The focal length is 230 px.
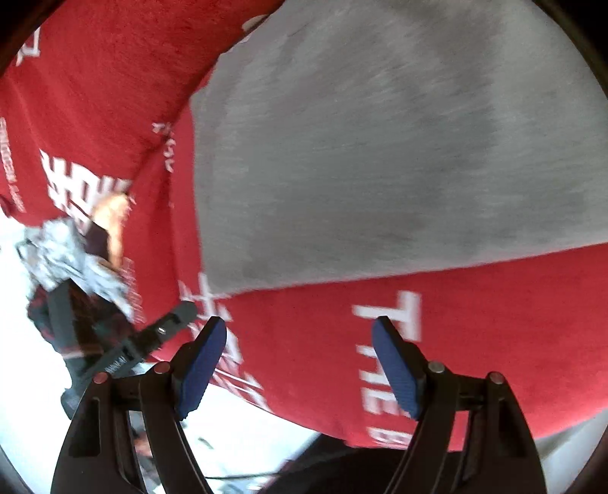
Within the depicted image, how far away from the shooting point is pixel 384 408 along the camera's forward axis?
0.16 meters

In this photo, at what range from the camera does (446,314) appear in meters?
0.12

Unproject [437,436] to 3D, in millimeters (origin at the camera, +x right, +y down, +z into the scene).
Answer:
(37, 47, 40)

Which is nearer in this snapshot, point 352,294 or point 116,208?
point 352,294

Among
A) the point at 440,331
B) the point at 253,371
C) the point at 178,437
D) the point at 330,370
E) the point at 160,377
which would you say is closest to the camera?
the point at 178,437

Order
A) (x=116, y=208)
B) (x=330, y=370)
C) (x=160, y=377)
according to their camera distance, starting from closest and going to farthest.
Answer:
(x=160, y=377) → (x=330, y=370) → (x=116, y=208)

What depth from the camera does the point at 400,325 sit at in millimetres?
136

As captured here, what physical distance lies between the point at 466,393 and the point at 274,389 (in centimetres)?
21.9

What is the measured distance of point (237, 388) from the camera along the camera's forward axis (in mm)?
283

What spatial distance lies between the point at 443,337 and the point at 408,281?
4.4 cm

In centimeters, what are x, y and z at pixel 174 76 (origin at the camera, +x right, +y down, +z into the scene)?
(-18.7, -27.5, 23.5)

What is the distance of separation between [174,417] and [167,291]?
39.8cm

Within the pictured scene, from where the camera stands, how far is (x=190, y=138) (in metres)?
0.29

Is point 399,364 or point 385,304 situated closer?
point 399,364

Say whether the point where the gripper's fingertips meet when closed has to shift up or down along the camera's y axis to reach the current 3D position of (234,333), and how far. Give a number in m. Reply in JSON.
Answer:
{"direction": "down", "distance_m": 0.049}

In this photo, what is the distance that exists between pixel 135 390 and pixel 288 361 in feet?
0.53

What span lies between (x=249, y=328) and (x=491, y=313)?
8.44 inches

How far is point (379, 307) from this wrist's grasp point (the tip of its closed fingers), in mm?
54

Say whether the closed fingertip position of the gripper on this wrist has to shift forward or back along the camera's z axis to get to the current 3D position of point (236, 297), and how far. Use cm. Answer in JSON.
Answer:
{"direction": "forward", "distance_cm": 10.7}

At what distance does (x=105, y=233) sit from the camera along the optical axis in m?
0.52

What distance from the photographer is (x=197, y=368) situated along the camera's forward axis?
7.7 cm

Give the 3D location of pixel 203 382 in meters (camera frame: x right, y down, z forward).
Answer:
(-0.038, 0.050, 0.079)

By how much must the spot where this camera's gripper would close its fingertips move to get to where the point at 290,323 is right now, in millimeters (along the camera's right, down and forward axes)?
(-8, 19, 64)

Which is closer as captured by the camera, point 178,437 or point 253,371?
point 178,437

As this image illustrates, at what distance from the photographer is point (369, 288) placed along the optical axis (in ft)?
0.48

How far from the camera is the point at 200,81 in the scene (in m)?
0.27

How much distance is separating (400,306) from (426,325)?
21 mm
